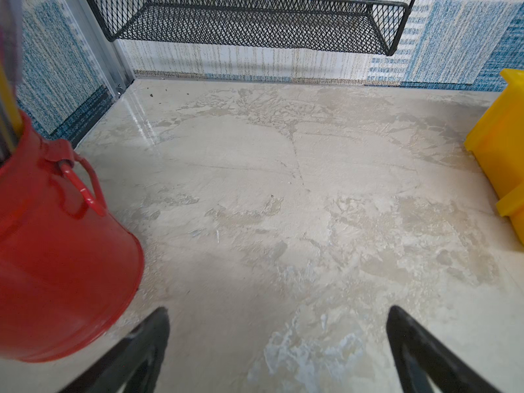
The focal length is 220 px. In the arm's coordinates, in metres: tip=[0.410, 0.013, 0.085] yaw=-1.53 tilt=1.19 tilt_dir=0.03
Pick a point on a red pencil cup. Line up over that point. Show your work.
Red pencil cup: at (43, 272)
Where the gripper would land: (272, 346)
Error right in the picture ≈ -0.110 m
Error up in the picture ≈ 0.019 m
Picture right, in the arm's axes = (cos(yaw), sin(yaw)) = (cos(-1.53), sin(-1.53)) = (0.041, -0.999)
Picture up, in the arm's axes = (-sin(yaw), cos(yaw)) = (0.999, 0.041)
Move = error right · picture right + error up · picture up = -0.110 · (0.041, -0.999) + 0.019 · (0.999, 0.041) = (0.014, 0.111) m
New position = tip + move = (0.410, 0.013) + (0.014, 0.111) = (0.424, 0.124) m
Distance to move = √(0.014² + 0.111²) = 0.112 m
Lined up before the move (within 0.02 m)? 0.112 ≥ 0.02, so no
